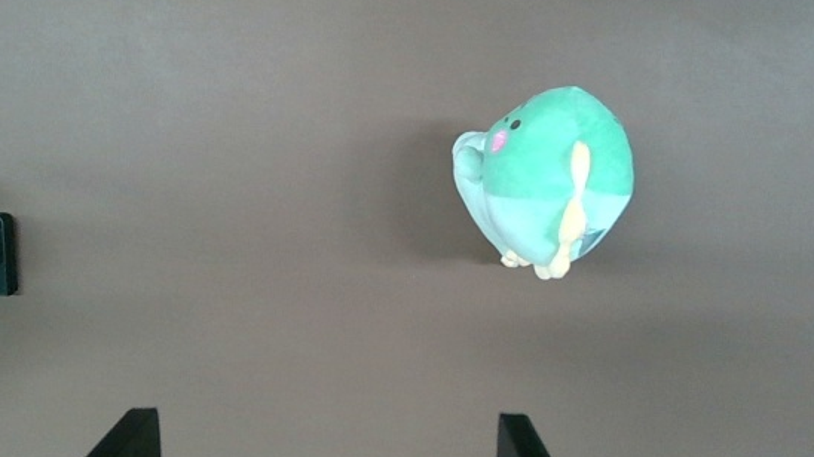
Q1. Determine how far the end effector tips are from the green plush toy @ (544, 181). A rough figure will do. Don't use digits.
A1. Two hundred sixty millimetres.

